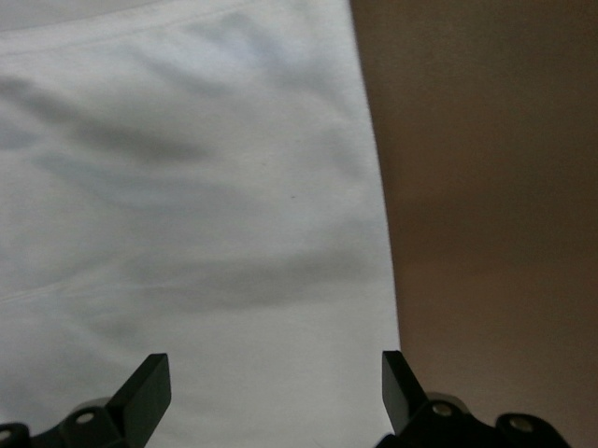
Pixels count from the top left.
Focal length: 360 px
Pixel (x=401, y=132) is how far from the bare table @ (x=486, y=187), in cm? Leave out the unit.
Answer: 6.4
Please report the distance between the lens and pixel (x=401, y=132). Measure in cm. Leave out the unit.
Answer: 20.6
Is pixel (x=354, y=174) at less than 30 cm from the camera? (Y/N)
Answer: Y
